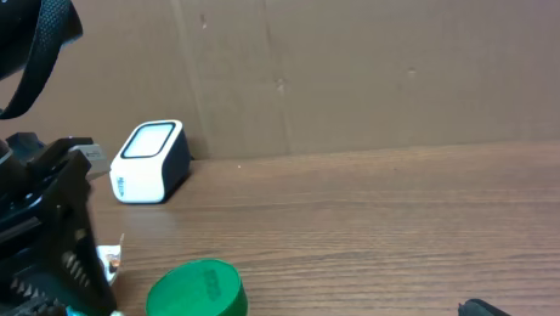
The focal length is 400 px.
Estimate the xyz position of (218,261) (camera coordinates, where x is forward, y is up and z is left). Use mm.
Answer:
(285, -76, 45)

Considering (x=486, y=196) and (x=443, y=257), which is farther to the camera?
(x=486, y=196)

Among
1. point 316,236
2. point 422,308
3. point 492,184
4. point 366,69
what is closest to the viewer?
point 422,308

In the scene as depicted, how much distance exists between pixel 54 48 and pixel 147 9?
1.499 ft

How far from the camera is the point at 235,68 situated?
62.5 cm

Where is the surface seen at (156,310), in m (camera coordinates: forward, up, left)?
(0.250, -0.099, 0.081)

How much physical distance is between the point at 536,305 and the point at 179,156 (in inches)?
19.00

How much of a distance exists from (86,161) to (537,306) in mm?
347

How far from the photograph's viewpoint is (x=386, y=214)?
0.455 m

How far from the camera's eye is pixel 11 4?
0.624ft

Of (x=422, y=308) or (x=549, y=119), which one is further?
(x=549, y=119)

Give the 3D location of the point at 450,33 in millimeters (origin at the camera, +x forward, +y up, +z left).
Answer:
(537, 166, -227)

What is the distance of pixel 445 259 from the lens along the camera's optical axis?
14.63 inches

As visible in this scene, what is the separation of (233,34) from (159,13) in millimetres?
123

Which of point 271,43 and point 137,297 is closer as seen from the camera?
point 137,297

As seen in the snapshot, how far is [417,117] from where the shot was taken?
593 mm

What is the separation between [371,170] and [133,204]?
35.5 cm

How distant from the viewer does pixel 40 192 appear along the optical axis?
0.670 feet

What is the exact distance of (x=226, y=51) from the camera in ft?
2.021

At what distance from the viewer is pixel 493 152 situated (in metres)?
0.551

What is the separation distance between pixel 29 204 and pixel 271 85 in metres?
0.463

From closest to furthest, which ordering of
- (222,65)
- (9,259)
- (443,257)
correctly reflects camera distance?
1. (9,259)
2. (443,257)
3. (222,65)

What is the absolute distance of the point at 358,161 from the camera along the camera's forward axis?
1.957ft
